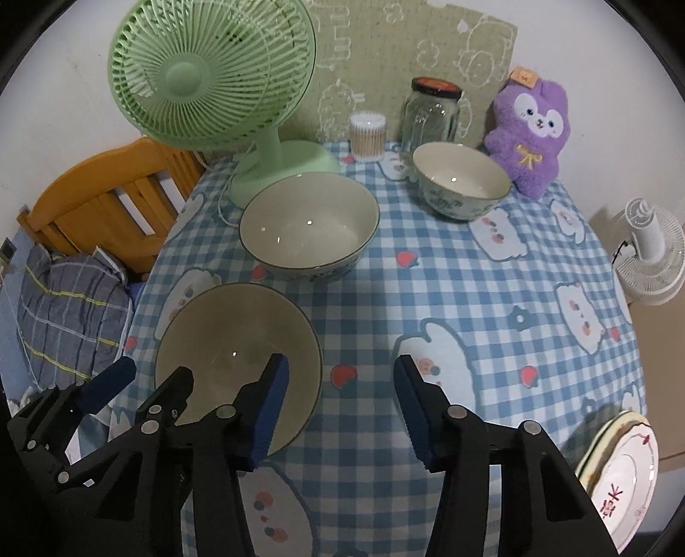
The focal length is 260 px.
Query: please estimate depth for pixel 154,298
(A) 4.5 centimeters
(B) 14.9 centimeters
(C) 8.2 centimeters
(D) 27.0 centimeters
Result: D
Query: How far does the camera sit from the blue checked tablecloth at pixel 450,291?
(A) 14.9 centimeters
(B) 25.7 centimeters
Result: B
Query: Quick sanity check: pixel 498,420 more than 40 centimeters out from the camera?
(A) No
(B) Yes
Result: A
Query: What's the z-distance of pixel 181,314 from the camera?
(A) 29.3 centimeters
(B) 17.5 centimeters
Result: B
